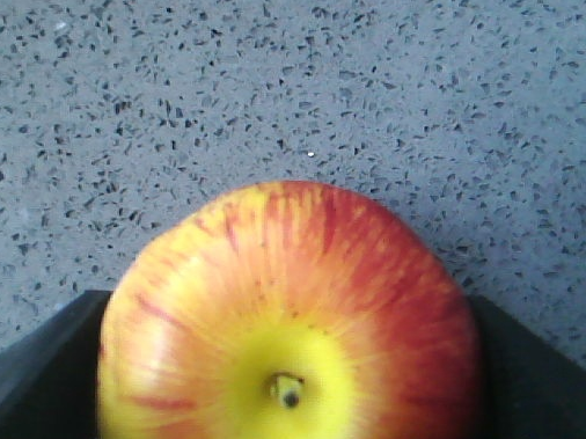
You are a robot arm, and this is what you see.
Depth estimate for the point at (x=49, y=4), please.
approx. 16.0 centimeters
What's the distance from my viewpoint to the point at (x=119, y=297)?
approx. 9.6 centimeters
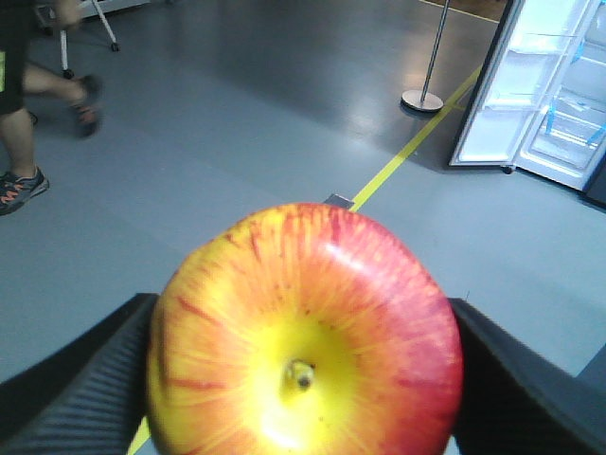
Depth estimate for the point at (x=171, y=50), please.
approx. 320.8 centimeters
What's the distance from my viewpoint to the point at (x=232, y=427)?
approx. 9.2 centimeters
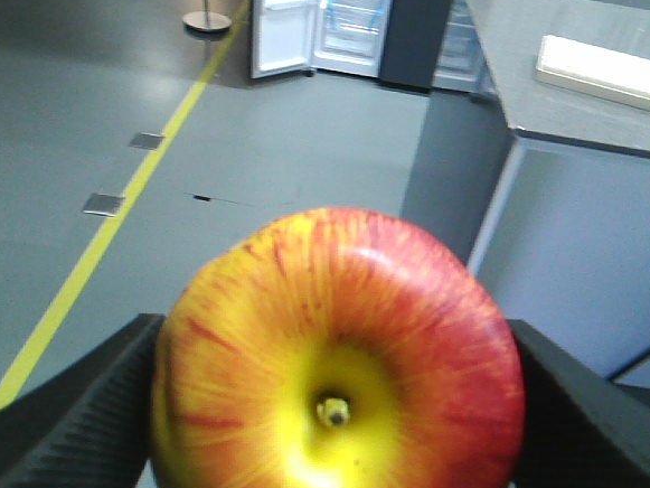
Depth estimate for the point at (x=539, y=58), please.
approx. 96.5 centimeters
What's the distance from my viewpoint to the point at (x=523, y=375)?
approx. 10.3 centimeters
